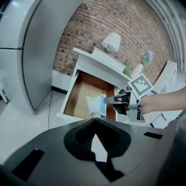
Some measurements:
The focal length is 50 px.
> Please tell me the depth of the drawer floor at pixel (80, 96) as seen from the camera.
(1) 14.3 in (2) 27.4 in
1
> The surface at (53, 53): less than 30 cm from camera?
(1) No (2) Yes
1
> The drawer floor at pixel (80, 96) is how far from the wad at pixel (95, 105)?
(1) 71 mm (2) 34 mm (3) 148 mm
3
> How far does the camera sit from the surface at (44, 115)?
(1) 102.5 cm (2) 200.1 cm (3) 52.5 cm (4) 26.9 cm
3
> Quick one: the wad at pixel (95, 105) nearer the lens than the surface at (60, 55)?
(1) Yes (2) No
1
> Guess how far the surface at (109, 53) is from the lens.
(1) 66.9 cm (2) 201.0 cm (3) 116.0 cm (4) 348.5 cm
1
